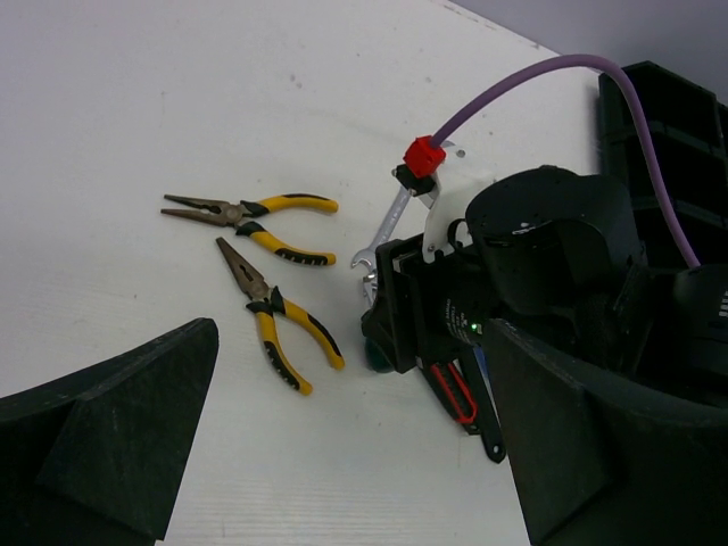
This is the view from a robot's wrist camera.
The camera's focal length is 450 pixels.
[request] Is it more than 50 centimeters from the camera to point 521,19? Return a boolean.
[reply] true
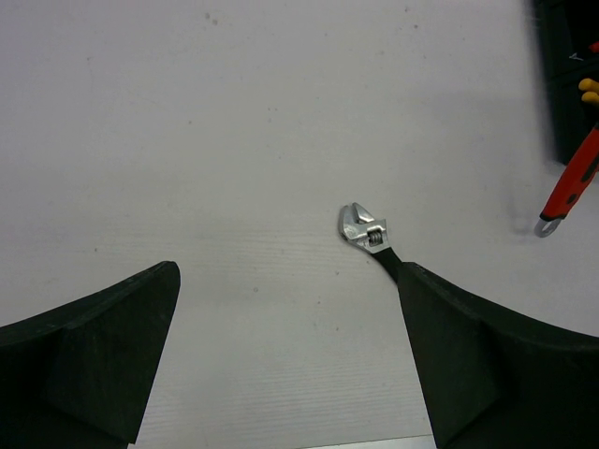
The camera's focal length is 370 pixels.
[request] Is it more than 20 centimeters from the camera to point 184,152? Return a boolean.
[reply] true
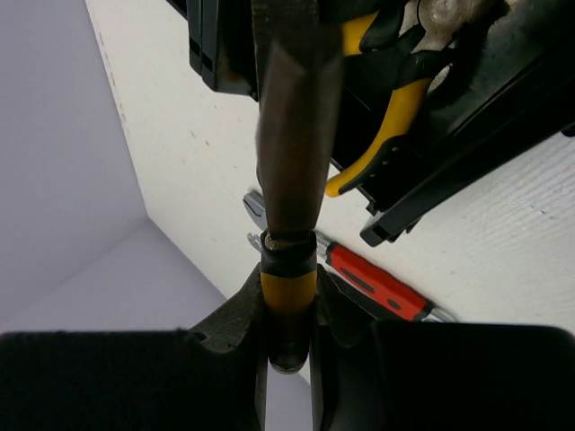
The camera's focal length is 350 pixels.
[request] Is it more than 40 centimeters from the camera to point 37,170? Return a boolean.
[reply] true
